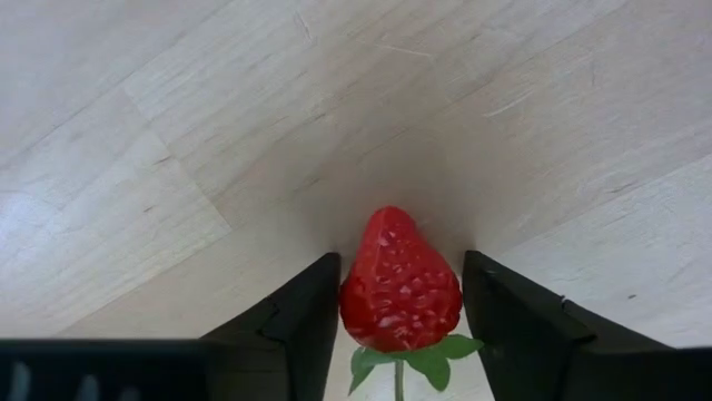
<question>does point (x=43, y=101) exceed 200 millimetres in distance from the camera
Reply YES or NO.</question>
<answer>NO</answer>
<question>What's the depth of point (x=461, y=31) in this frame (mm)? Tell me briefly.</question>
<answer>The camera sees point (x=461, y=31) at a depth of 81 millimetres.</answer>
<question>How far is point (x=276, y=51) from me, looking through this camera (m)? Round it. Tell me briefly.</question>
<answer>From the lens, point (x=276, y=51) is about 0.08 metres away.</answer>
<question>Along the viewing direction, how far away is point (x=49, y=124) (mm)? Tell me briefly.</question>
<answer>Looking through the camera, point (x=49, y=124) is about 87 millimetres away.</answer>
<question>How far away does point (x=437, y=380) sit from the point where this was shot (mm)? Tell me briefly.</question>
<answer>In this image, the depth of point (x=437, y=380) is roughly 89 millimetres.</answer>
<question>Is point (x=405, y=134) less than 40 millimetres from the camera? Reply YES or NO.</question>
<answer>NO</answer>
